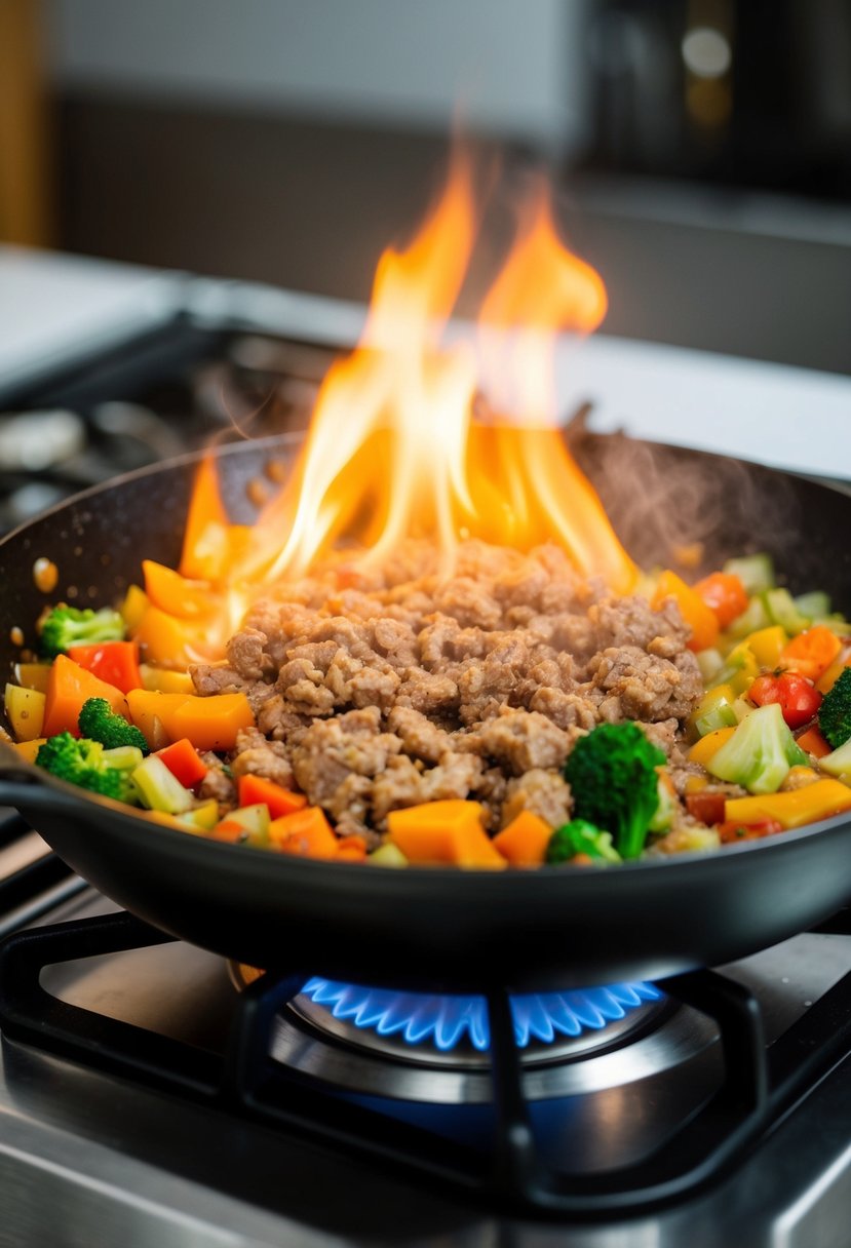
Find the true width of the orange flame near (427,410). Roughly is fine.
153 mm
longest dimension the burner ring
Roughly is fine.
129 mm
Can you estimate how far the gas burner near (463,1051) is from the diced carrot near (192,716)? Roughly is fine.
136 mm
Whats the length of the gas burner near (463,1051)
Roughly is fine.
129 mm
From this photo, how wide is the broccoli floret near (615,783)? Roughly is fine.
25 mm
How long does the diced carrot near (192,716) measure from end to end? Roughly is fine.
39 mm
